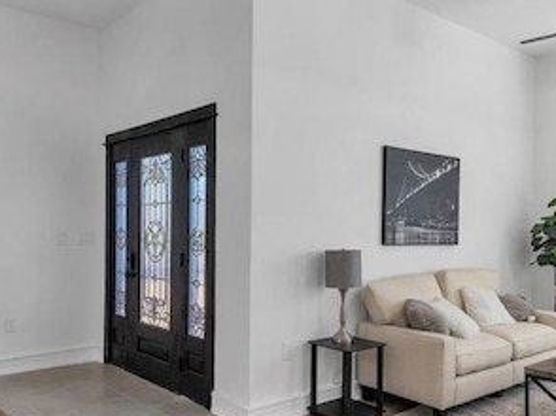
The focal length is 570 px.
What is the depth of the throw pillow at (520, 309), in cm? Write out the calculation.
Opposite edges: (507, 293), (531, 322)
Real size ≈ 32.6 cm
Size in pixels = √((531 − 507)² + (322 − 293)²) = 38 px
Distance from the camera = focal length × real size / size in pixels = 570 × 32.6 / 38 = 489.0 cm
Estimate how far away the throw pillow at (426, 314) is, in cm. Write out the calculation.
Opposite edges: (403, 312), (446, 321)
Real size ≈ 32.1 cm
Size in pixels = √((446 − 403)² + (321 − 312)²) = 44 px
Distance from the camera = focal length × real size / size in pixels = 570 × 32.1 / 44 = 415.8 cm
